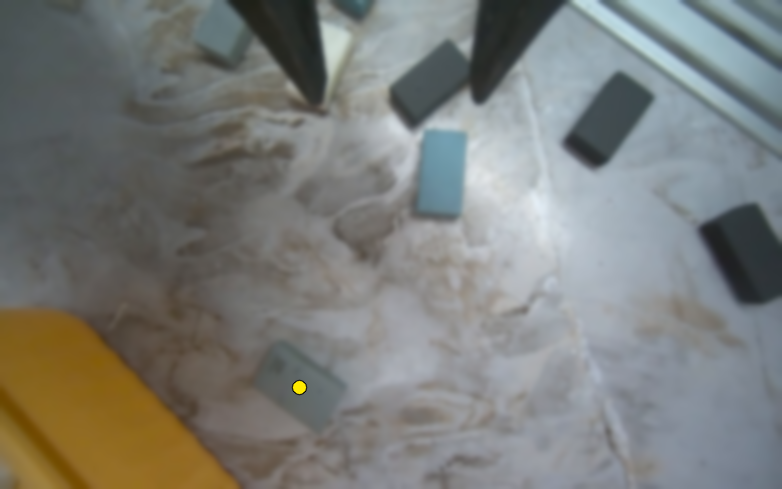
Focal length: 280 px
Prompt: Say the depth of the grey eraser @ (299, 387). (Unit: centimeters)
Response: 14.3 cm

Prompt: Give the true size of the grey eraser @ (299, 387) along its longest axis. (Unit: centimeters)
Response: 4.5 cm

